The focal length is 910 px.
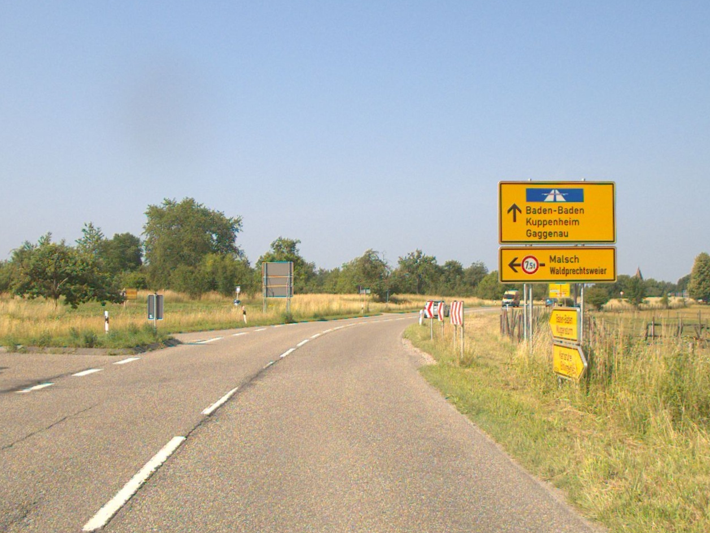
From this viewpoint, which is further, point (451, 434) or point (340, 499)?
point (451, 434)

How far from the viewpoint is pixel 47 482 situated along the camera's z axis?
7552 millimetres

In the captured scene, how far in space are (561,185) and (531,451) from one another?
10.4m

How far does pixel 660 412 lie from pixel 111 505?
7.31m

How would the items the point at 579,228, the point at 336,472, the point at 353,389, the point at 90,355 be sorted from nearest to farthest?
the point at 336,472 → the point at 353,389 → the point at 579,228 → the point at 90,355

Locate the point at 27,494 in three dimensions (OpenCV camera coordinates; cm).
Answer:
(-259, 172, 709)

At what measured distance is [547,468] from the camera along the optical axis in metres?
8.24

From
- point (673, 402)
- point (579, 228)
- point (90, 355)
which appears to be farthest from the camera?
point (90, 355)

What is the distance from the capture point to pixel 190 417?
11.8 m

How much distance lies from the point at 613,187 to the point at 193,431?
1127 centimetres

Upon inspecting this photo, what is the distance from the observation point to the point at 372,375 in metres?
19.4

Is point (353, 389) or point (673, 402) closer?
point (673, 402)

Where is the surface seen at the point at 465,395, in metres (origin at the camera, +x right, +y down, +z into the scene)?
(1.72, 1.91, 14.26)

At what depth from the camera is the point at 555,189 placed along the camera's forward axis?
1849cm

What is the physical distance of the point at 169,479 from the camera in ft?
25.6

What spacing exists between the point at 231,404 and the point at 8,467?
5408 millimetres

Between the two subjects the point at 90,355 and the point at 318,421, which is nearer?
the point at 318,421

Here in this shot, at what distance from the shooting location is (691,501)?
6469mm

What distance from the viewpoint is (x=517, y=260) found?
18365 millimetres

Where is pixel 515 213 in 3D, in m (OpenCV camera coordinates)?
(3.59, -1.12, 20.58)

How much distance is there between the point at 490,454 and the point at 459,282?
366 inches

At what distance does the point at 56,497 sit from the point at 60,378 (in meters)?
10.8

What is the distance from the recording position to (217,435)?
33.7 ft
